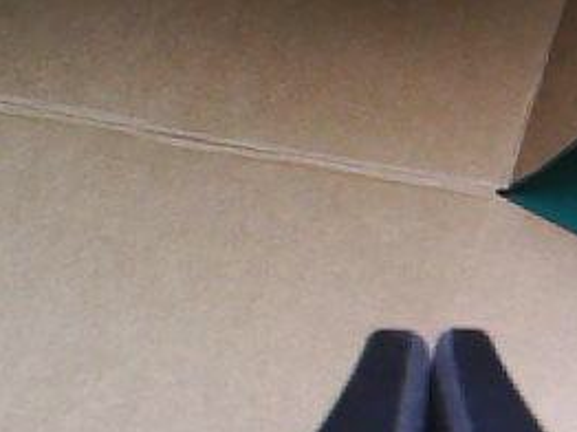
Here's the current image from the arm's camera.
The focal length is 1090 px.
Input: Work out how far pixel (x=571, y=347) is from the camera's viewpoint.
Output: 28.0 centimeters
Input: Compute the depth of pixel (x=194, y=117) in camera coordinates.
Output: 35.0 centimeters
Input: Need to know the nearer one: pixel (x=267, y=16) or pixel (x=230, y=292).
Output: pixel (x=230, y=292)
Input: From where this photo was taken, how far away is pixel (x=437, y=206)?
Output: 31.3 centimeters
